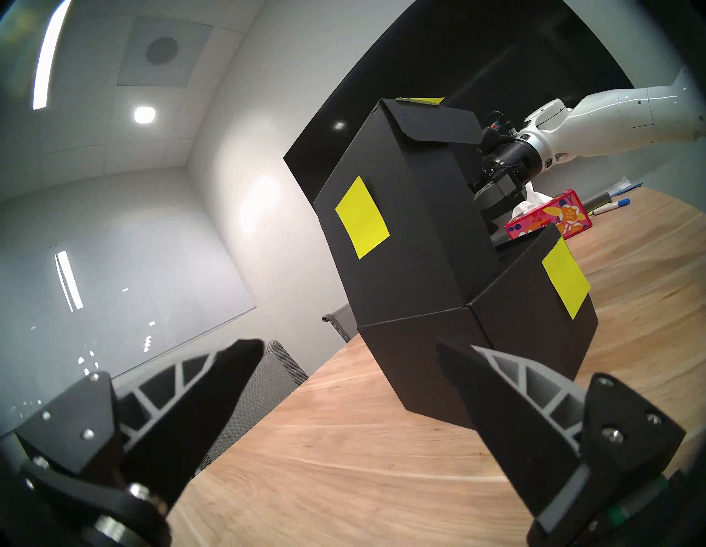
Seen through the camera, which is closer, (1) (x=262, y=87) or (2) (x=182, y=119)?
(1) (x=262, y=87)

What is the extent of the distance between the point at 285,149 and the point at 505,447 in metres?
2.097

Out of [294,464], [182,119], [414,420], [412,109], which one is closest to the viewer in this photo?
[412,109]

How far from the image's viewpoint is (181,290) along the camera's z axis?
2.303 m

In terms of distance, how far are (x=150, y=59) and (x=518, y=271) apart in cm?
254.9

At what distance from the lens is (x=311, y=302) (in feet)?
7.289

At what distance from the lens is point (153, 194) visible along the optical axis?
2443 mm

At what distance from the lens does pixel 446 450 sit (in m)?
0.280

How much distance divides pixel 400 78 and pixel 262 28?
1.330 metres

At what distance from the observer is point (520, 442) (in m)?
0.064

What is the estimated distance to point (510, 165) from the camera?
0.372m

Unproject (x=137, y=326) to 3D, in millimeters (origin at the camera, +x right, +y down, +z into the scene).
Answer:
(-1745, 448, 1952)

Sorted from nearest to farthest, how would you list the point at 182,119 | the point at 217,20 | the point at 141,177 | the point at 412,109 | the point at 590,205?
the point at 412,109, the point at 590,205, the point at 217,20, the point at 182,119, the point at 141,177

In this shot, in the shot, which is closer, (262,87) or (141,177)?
(262,87)

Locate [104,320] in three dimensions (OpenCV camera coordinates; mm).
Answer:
(-1947, 386, 1793)

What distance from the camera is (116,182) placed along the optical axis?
2223 mm

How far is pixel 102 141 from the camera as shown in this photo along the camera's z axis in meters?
1.818

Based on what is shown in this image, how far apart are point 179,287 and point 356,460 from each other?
251.1 cm

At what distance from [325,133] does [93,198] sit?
2282 mm

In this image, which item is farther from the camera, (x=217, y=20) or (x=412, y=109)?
(x=217, y=20)

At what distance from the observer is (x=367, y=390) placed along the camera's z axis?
1.841 feet

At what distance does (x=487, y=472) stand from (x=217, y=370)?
0.274 meters

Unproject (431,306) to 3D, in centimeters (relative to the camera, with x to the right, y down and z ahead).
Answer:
(7.8, 3.5, 26.0)
